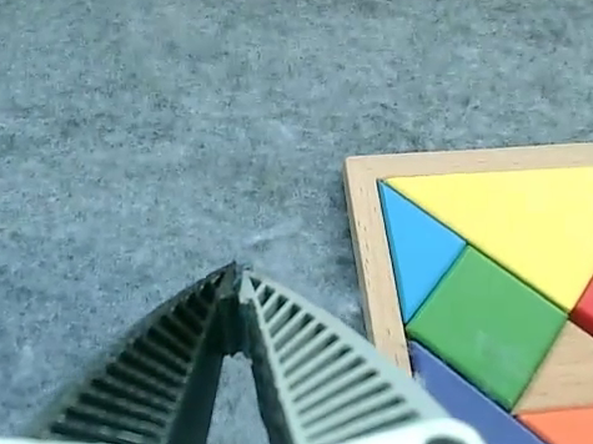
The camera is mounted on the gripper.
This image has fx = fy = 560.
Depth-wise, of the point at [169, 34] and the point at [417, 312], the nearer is the point at [417, 312].
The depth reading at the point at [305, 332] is 10 centimetres.
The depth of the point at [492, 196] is 19 centimetres.
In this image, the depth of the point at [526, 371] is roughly 17 centimetres.
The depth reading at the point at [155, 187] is 19 centimetres.
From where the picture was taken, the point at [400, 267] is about 18 centimetres away.
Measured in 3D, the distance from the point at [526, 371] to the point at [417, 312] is 3 centimetres.
